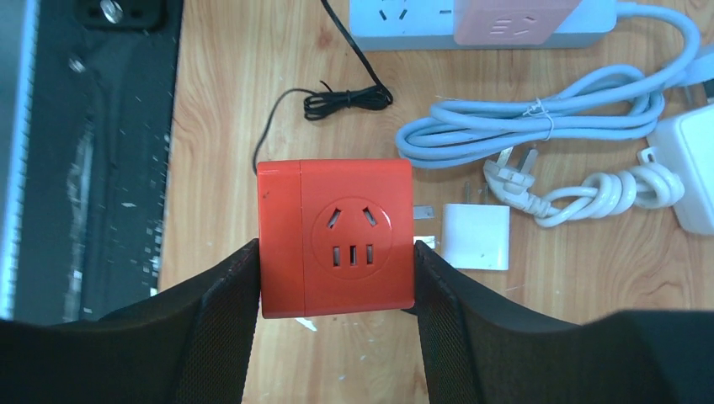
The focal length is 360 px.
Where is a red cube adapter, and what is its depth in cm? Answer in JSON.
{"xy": [335, 205], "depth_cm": 13.2}
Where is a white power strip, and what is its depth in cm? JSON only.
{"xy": [392, 24], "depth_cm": 24.3}
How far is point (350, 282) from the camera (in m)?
0.132
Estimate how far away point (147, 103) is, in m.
0.283
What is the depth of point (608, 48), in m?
0.257
